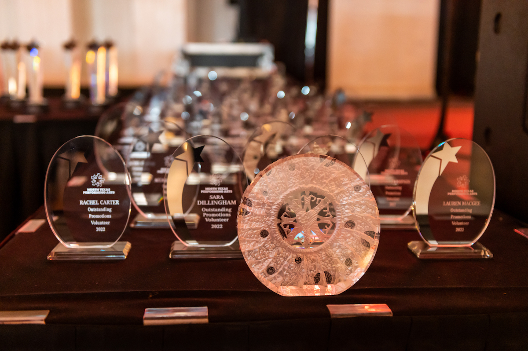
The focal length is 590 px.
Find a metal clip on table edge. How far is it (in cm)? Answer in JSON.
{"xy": [359, 310], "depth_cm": 77.9}
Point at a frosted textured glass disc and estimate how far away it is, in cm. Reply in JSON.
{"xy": [308, 226], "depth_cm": 79.8}
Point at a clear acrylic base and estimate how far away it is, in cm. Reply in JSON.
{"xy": [90, 251], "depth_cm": 88.5}
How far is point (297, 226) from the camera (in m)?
0.80
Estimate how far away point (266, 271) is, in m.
0.80
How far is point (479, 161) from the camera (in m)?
0.91
